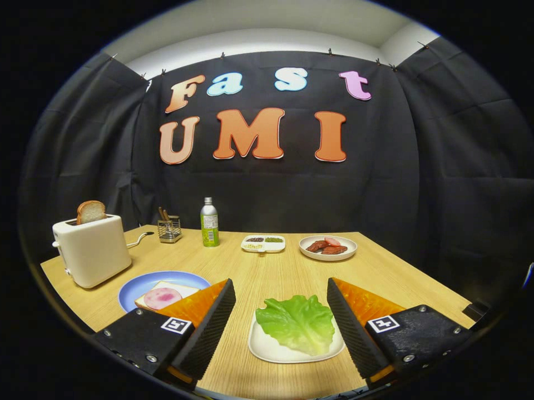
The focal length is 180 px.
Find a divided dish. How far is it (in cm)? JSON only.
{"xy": [262, 244], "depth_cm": 64.3}
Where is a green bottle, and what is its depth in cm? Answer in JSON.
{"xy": [208, 223], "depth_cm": 61.1}
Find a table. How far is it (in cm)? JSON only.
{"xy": [277, 267], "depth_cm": 49.2}
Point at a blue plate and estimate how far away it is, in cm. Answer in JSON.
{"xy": [168, 276], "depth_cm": 31.9}
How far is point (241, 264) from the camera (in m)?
0.500
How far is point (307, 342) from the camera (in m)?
0.172
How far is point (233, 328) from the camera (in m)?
0.227
